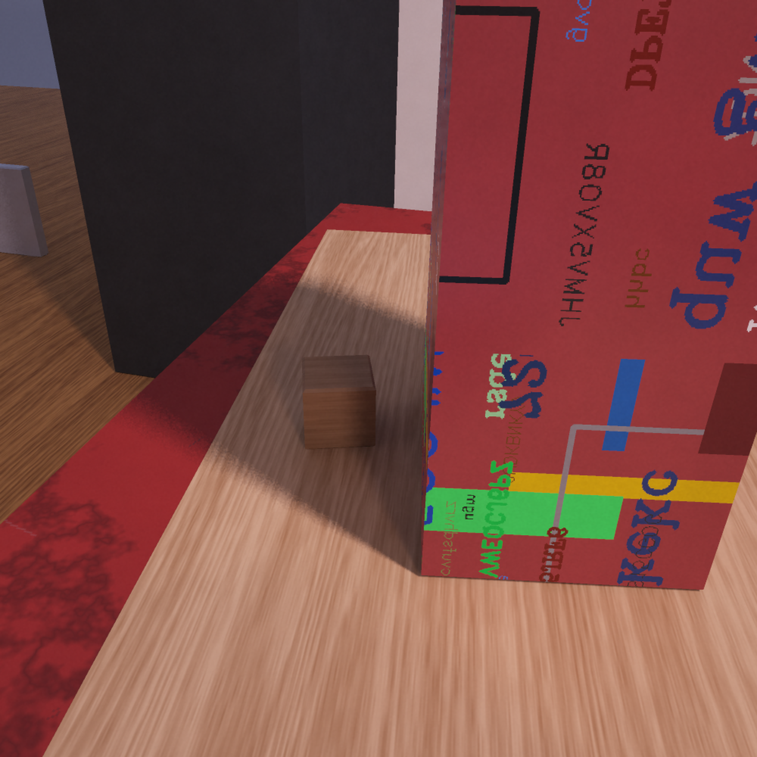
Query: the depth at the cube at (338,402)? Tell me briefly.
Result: About 20.8 centimeters.
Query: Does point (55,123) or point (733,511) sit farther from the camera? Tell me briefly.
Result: Point (55,123) is further away.
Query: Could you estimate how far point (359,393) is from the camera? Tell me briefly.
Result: 20.7 centimeters.
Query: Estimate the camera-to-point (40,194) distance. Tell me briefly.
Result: 275.5 centimeters, roughly.
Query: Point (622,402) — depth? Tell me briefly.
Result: Its depth is about 14.4 centimeters.
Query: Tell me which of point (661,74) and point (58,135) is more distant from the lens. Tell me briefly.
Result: Point (58,135) is more distant.
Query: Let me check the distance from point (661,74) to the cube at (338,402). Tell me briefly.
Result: They're about 12.3 centimeters apart.
